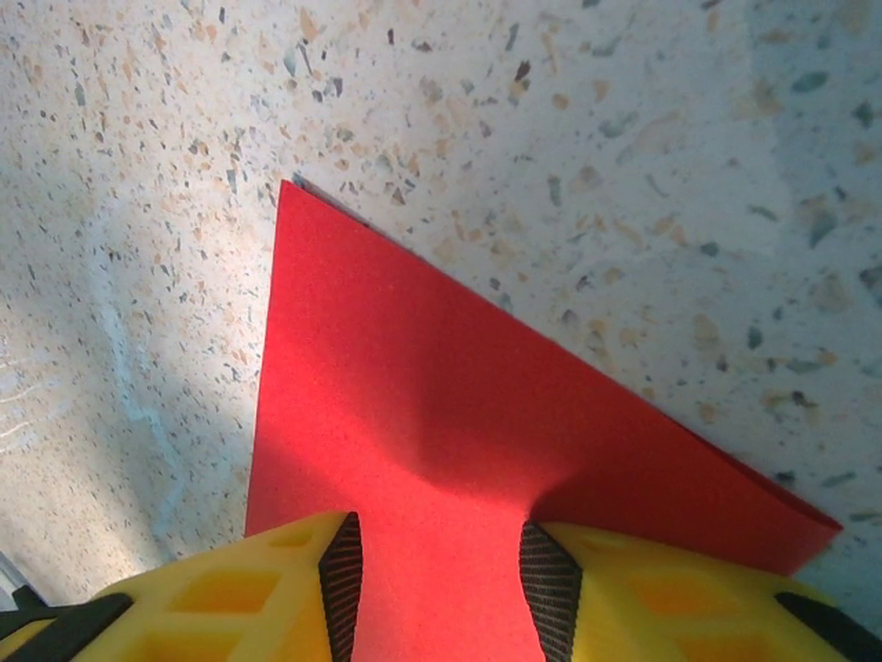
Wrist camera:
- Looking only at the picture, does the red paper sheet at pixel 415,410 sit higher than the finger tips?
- yes
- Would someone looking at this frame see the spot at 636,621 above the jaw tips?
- no
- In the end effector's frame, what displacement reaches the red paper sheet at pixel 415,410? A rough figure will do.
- left by 1 cm, up by 2 cm, forward by 1 cm
